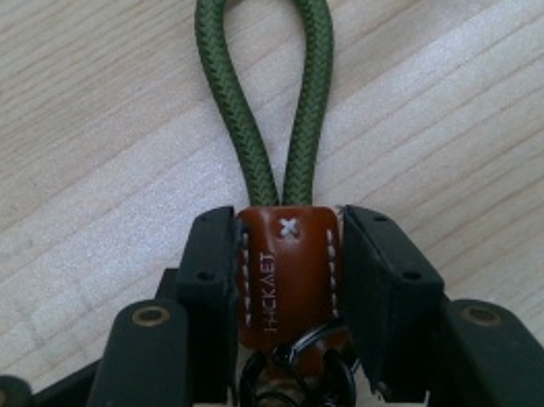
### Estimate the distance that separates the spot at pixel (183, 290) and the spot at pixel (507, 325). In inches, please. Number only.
2.0

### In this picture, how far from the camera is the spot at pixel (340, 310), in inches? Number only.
3.6

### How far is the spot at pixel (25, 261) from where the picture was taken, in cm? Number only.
11.3

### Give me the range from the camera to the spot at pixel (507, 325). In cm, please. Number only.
6.9

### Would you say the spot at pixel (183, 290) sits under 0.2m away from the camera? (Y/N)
Y

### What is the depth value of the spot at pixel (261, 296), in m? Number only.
0.089

